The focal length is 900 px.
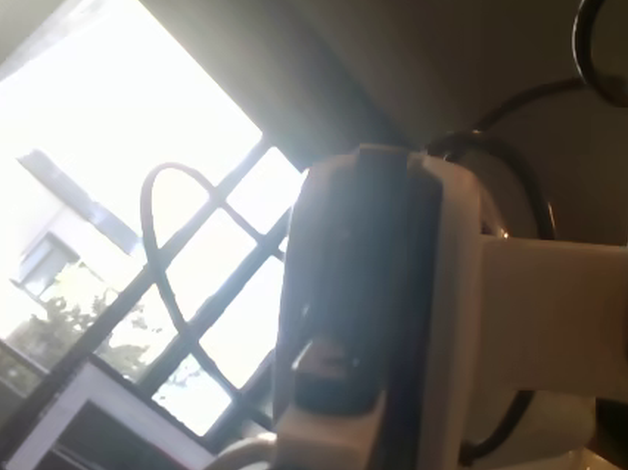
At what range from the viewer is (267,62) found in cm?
286.4

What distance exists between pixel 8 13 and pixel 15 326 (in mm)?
970

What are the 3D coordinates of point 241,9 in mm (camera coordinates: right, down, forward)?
(-221, -688, 2819)

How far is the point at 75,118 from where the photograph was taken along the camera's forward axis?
290.9 centimetres

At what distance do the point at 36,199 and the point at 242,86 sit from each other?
2.457ft

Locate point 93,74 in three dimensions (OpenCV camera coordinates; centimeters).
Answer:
(-68.5, -49.9, 289.2)

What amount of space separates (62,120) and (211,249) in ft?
2.17

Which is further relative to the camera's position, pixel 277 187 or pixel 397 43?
pixel 277 187

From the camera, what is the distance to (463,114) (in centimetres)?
269.8

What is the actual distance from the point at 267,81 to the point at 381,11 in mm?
491

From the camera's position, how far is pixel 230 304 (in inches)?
125.41

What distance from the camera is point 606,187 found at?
2631 mm

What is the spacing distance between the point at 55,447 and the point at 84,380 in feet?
0.53

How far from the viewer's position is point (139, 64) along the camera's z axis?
2931 millimetres

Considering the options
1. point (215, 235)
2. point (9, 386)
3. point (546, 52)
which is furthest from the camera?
point (215, 235)

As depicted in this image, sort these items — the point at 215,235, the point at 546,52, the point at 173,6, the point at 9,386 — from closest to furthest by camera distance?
the point at 546,52 → the point at 173,6 → the point at 9,386 → the point at 215,235

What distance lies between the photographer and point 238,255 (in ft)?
10.57

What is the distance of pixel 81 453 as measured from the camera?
206.7cm

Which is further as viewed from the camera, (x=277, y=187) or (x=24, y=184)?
(x=277, y=187)

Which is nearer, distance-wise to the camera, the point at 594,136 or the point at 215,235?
the point at 594,136

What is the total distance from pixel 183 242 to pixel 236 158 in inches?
13.43

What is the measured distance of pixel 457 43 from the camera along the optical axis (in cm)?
245.2

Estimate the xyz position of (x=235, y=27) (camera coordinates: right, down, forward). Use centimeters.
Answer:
(-24.0, -63.5, 281.8)
